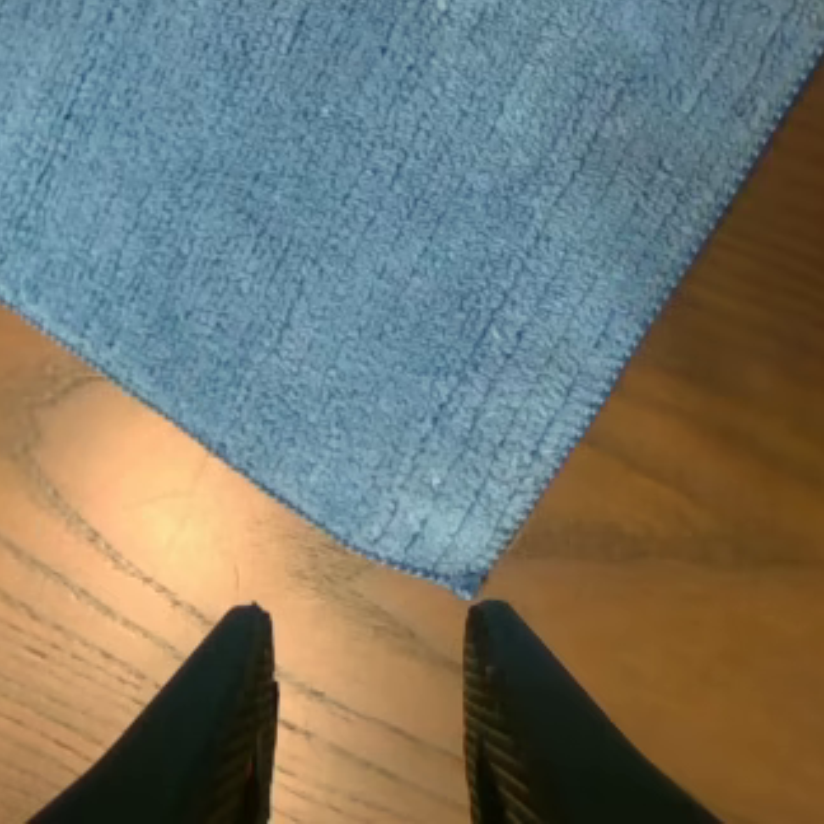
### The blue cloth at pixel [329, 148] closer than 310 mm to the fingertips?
yes

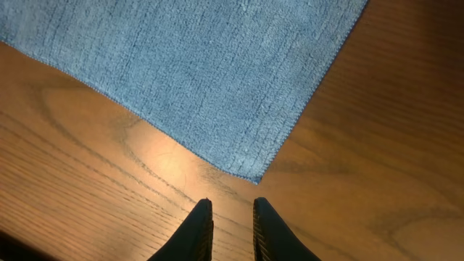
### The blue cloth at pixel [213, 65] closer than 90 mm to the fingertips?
no

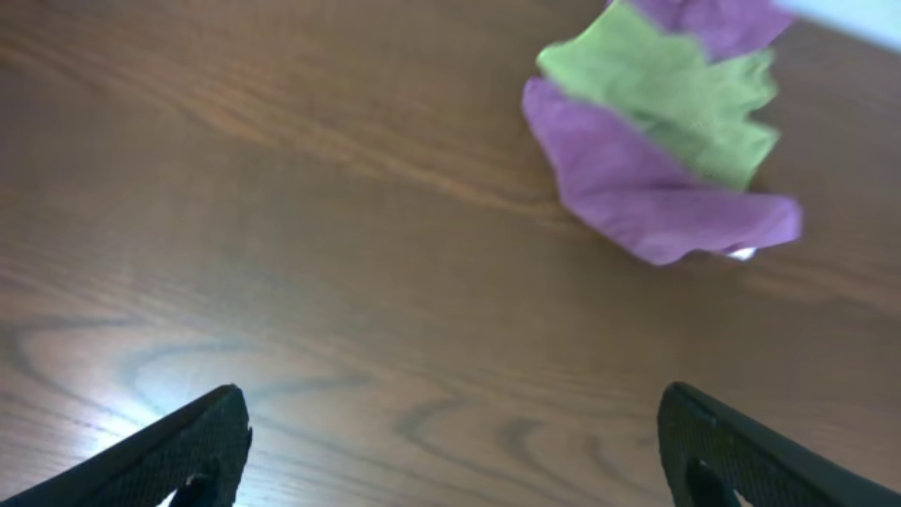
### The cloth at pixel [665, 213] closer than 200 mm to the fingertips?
no

